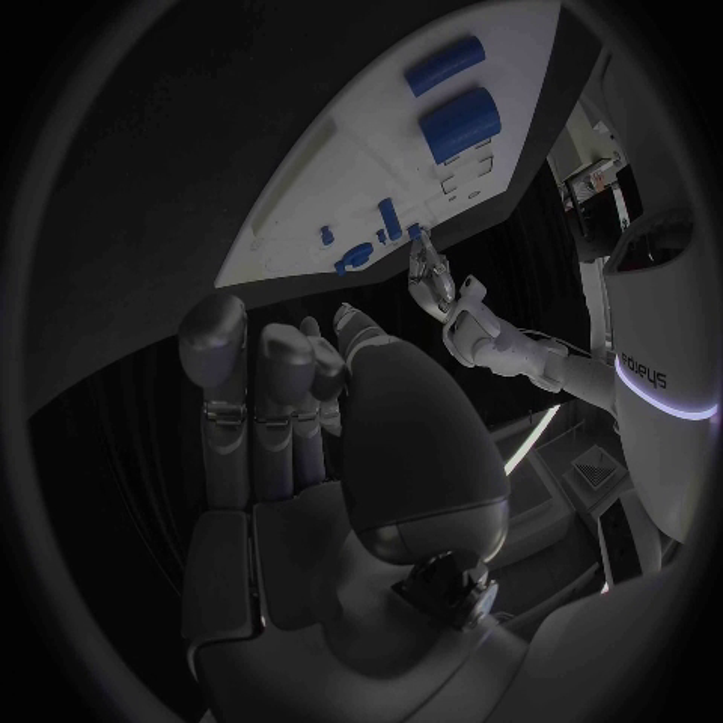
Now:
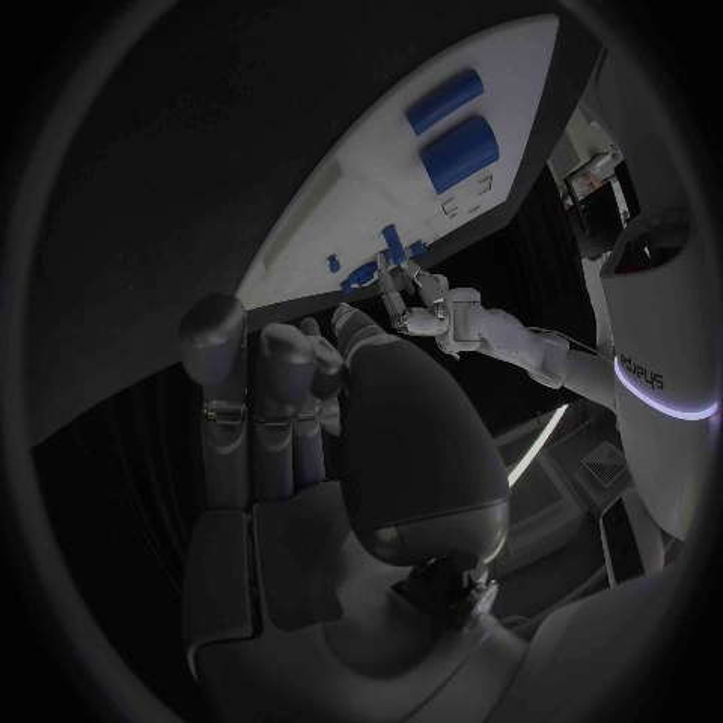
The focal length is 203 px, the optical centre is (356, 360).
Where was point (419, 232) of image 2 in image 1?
[417, 214]
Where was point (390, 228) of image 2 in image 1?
[387, 202]
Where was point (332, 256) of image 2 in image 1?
[325, 227]
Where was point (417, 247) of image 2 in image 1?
[415, 230]
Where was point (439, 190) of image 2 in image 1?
[439, 160]
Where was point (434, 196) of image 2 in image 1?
[433, 172]
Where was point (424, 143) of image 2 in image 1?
[423, 111]
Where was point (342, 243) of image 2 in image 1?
[336, 212]
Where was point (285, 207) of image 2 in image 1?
[277, 167]
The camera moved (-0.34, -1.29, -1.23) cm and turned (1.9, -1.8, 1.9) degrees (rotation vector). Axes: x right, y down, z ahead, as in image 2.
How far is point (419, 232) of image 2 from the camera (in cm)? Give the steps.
Match in image 1: (417, 214)
Lens distortion: too large to triangulate
Estimated depth ~ 31.0 cm
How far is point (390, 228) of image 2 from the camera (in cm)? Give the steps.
Match in image 1: (387, 202)
Lens distortion: too large to triangulate
Estimated depth ~ 21.1 cm
